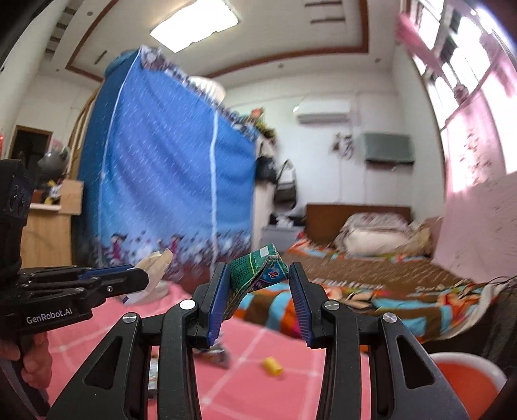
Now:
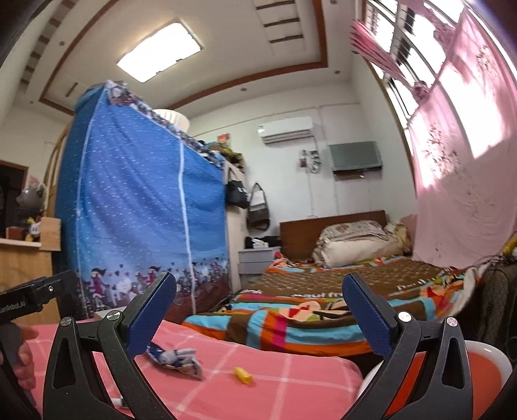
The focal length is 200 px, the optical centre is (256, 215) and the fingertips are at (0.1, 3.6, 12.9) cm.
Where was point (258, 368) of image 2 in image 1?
[288, 359]
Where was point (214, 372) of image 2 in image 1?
[241, 361]
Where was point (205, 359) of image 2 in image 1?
[232, 345]
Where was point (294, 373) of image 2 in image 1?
[322, 367]
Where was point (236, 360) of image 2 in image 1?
[264, 348]
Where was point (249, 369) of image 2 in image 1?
[280, 360]
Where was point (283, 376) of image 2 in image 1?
[313, 370]
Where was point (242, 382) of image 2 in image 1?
[271, 374]
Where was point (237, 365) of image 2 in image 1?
[268, 356]
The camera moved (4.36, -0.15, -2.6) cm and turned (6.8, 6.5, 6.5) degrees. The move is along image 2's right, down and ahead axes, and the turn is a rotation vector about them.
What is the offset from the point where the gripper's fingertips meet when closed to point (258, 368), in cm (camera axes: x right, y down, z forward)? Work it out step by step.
In image 1: (288, 359)
Lens distortion: too large to triangulate
Depth ~ 24.4 cm
Right of the camera ~ 0.4 cm
Down from the camera ~ 23.8 cm
Offset = (right, down, depth) - fingertips = (0.4, 23.8, 24.4) - (0.1, 3.6, 12.9) = (0.3, 20.2, 11.5) cm
Would closing now pinch that exact spot? no
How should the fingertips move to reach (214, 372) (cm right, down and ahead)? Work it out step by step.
In image 1: (241, 361)
Lens distortion: too large to triangulate
Depth ~ 22.9 cm
Right of the camera ~ -6.3 cm
Down from the camera ~ 24.0 cm
Offset = (right, down, depth) - fingertips = (-6.3, 24.0, 22.9) - (0.1, 3.6, 12.9) = (-6.4, 20.4, 10.0) cm
Would closing now pinch that exact spot? no
